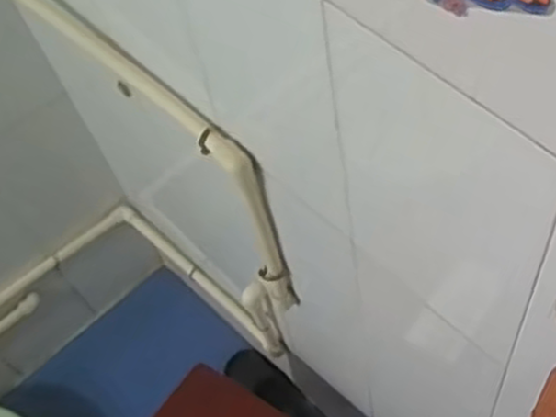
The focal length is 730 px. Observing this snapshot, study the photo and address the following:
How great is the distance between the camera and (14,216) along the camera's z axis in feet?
4.65

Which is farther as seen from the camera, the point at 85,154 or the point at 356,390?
the point at 85,154

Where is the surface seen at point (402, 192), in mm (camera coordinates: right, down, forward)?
(193, -25, 1124)

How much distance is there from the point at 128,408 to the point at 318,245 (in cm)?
96.3

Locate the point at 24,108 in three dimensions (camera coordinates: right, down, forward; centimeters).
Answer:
(-40.9, -15.7, 130.9)

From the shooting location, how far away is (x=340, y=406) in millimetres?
1463

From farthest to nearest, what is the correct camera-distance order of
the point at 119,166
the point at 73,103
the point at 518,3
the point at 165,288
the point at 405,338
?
the point at 165,288
the point at 119,166
the point at 73,103
the point at 405,338
the point at 518,3

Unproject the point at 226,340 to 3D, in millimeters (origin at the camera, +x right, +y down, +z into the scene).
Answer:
(-125, 328, 1816)

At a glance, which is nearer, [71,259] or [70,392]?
[71,259]

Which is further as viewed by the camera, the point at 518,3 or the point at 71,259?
the point at 71,259

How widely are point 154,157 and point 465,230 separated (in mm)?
680

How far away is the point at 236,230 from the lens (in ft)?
4.72

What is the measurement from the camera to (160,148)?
1.53 m

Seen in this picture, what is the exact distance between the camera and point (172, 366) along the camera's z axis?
183.8 cm

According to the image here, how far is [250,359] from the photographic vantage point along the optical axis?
153.8 cm

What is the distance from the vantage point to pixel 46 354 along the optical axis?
1.62m

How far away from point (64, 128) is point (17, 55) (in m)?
0.17

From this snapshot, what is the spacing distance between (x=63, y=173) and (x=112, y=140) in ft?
0.35

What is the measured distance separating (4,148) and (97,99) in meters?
0.18

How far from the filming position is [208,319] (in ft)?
5.95

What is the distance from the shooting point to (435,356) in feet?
3.81

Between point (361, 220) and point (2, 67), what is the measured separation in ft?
1.97

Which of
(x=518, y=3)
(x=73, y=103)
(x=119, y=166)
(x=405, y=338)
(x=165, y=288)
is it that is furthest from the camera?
(x=165, y=288)
